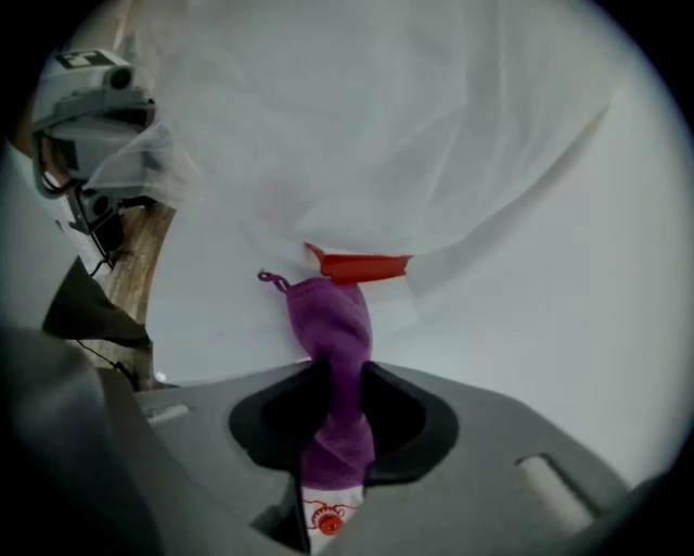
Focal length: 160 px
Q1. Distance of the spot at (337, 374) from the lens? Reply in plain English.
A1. Relative to the camera, the spot at (337, 374) sits at a depth of 0.090 m.

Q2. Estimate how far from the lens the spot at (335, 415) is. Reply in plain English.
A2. Along the camera's viewing axis, the spot at (335, 415) is 0.088 m out.

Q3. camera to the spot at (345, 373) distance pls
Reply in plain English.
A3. The spot at (345, 373) has a depth from the camera of 0.090 m.

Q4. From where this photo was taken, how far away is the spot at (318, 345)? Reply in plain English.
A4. The depth of the spot at (318, 345) is 0.098 m.

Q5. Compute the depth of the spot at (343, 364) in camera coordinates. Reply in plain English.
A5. Along the camera's viewing axis, the spot at (343, 364) is 0.090 m out.

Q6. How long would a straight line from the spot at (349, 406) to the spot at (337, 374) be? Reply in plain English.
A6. The vector from the spot at (349, 406) to the spot at (337, 374) has a length of 0.025 m.

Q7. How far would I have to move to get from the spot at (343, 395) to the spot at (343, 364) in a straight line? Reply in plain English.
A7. A straight line from the spot at (343, 395) to the spot at (343, 364) would be 0.022 m long.

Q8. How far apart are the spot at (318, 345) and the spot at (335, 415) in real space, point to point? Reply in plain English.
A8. The 3D distance between the spot at (318, 345) and the spot at (335, 415) comes to 0.049 m.

